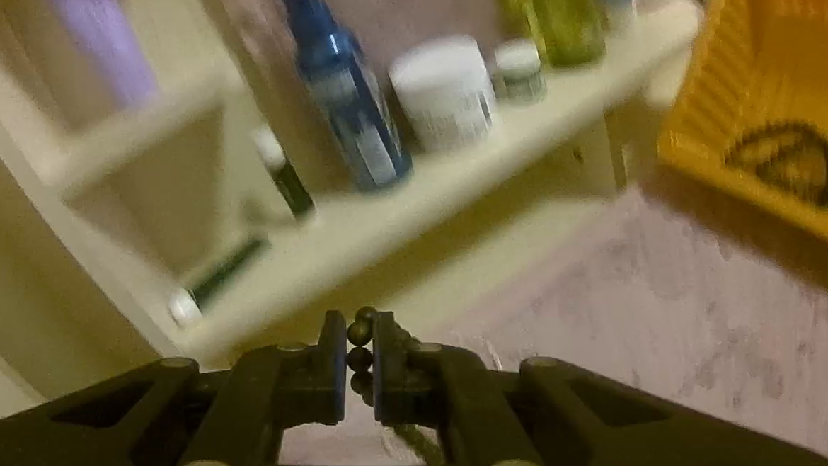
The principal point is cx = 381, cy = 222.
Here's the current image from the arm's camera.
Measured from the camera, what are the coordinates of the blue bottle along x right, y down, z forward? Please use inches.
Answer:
(-0.7, -2.8, 11.5)
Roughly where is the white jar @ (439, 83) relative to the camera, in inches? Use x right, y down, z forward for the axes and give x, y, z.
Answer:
(1.8, -2.7, 12.2)
